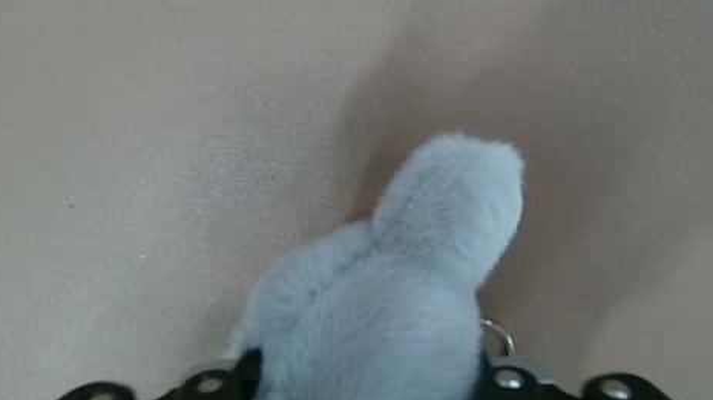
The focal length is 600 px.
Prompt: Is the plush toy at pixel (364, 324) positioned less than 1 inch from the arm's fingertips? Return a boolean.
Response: false

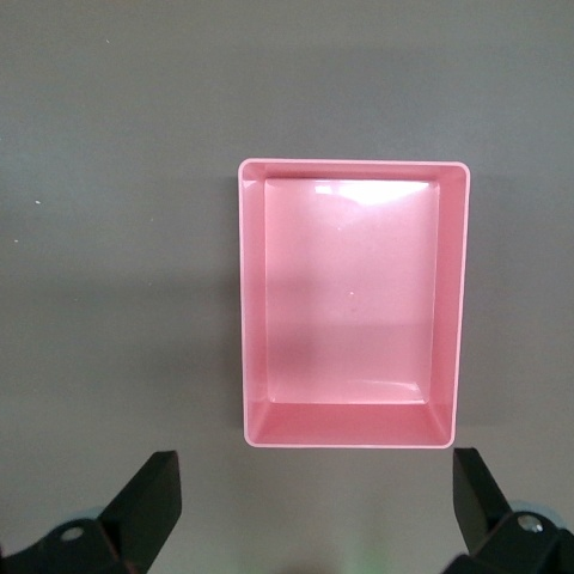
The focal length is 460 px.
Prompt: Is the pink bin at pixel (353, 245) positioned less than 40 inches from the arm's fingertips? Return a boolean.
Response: true

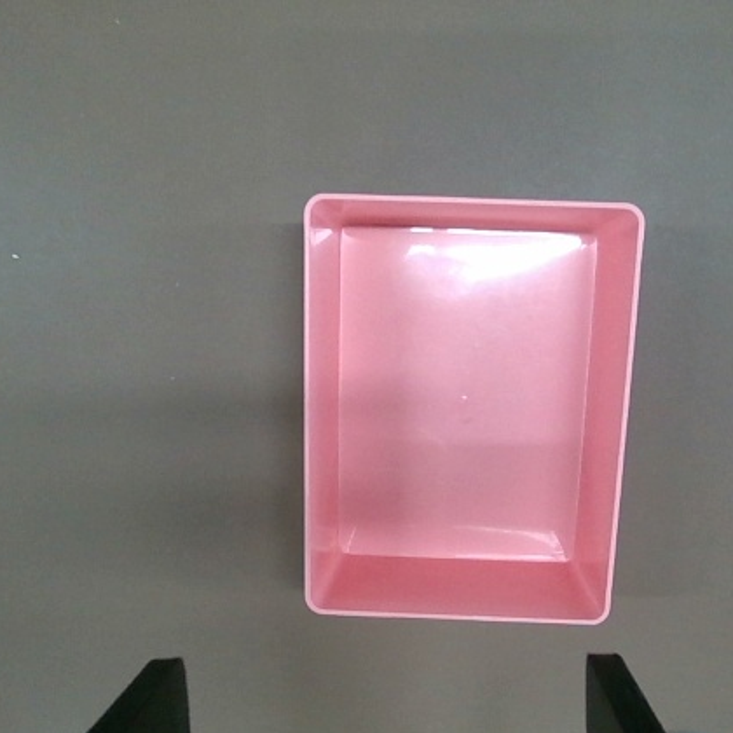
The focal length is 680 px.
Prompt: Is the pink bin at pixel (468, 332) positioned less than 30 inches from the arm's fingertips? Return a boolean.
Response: true

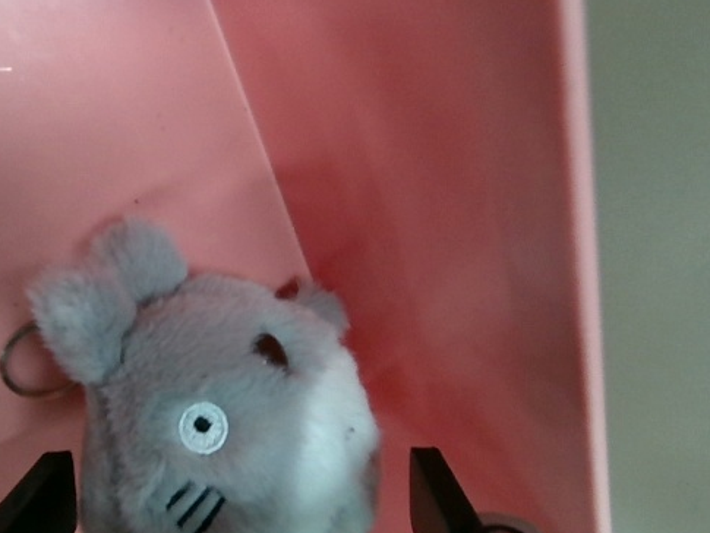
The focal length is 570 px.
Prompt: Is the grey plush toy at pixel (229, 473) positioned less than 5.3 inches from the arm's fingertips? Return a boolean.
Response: true

